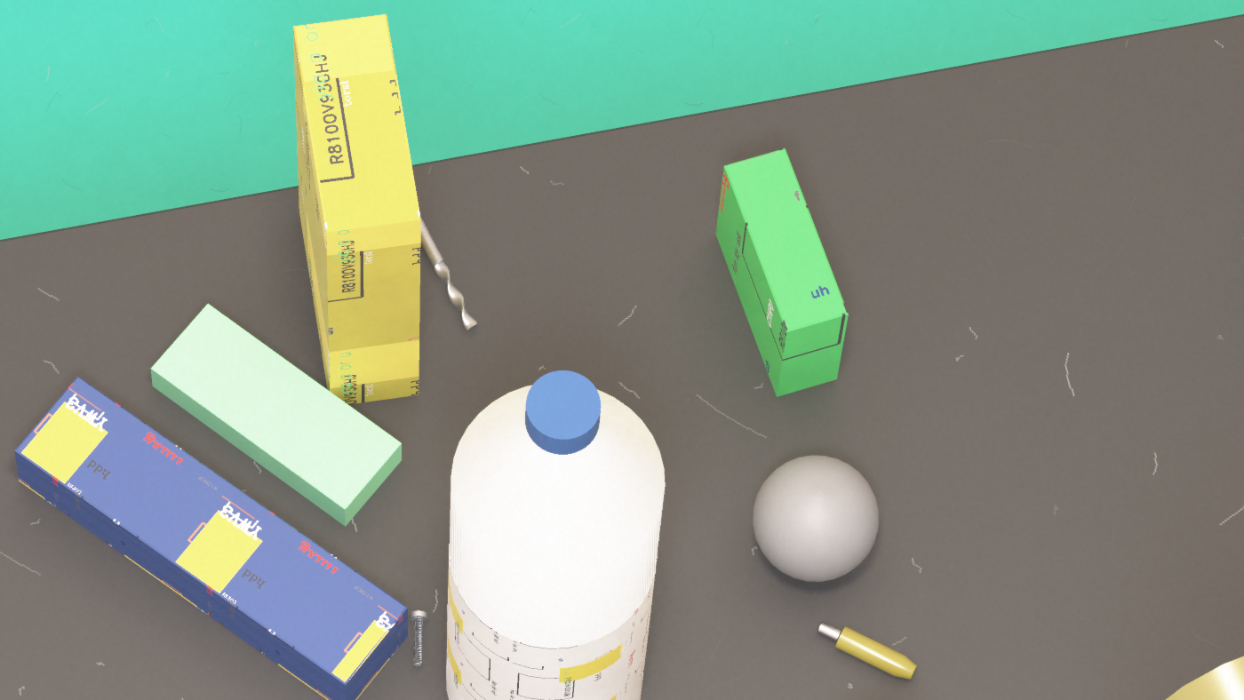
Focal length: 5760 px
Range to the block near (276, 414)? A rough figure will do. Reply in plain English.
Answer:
2.6 m.
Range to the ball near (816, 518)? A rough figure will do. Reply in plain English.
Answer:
2.6 m.
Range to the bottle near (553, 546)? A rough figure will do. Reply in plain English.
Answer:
2.3 m.
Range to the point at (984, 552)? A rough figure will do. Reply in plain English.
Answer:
2.6 m.
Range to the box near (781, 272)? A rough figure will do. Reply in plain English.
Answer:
2.6 m.
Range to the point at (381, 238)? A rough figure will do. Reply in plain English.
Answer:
2.5 m.
